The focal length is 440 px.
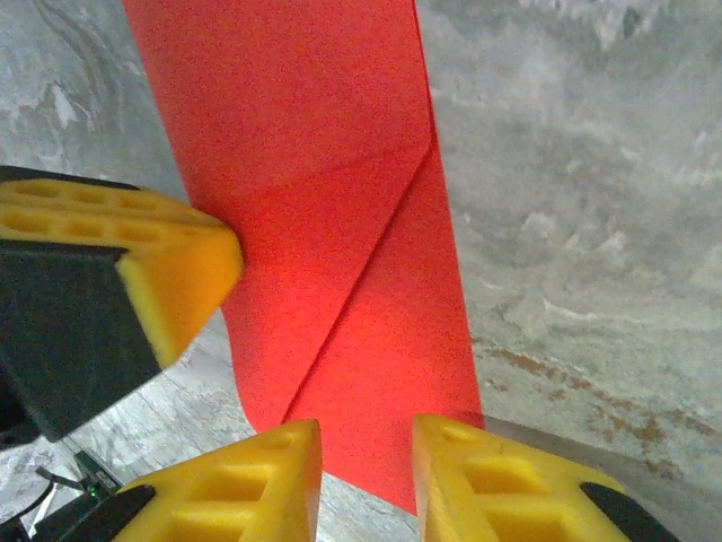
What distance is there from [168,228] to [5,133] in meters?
0.241

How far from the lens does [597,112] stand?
0.064m

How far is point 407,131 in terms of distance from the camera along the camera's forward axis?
0.281 feet

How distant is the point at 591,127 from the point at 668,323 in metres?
0.032

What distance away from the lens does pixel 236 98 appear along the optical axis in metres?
0.116

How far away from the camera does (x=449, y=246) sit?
88 millimetres

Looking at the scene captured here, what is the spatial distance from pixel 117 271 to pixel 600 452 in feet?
0.354

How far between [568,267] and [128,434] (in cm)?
35.6

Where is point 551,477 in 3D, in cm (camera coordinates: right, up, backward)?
(2.8, -3.1, -6.6)

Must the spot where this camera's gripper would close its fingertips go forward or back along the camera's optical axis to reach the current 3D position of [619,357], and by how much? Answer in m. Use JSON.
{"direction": "back", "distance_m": 0.020}

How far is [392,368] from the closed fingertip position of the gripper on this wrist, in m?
0.022

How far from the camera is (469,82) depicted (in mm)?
75

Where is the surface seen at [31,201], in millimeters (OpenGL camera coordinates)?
(-86, 18, -113)

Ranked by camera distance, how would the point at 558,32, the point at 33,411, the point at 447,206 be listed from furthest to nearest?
1. the point at 33,411
2. the point at 447,206
3. the point at 558,32

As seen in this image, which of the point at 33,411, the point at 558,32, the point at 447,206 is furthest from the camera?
the point at 33,411

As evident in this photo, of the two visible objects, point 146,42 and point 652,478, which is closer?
point 652,478

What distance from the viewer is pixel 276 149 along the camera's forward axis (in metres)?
0.112

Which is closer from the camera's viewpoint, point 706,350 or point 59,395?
point 706,350

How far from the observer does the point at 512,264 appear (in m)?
0.081

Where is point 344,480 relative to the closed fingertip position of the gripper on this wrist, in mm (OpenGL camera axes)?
(-7, -33, -50)

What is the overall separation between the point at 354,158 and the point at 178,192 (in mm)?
85

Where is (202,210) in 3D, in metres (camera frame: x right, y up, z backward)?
(-0.053, 0.020, -0.146)

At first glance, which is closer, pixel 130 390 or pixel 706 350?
pixel 706 350

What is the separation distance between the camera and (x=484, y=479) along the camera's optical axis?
0.072 meters

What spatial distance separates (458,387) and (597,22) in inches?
2.87

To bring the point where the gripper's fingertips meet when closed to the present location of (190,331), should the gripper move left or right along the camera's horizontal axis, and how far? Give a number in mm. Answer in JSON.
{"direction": "left", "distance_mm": 48}

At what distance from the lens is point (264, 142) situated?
0.375 ft
